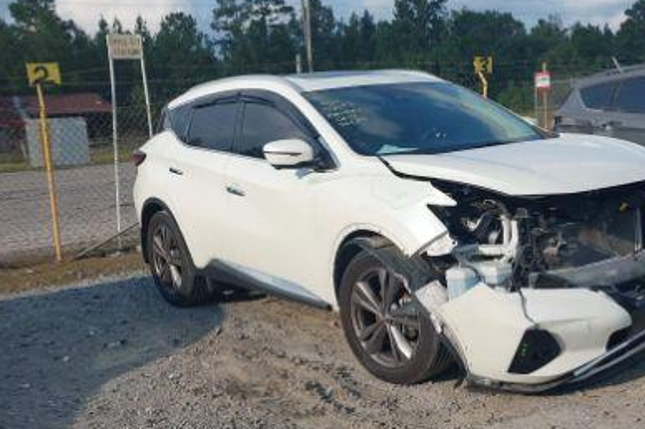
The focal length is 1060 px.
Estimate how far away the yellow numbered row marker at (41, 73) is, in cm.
1089.8
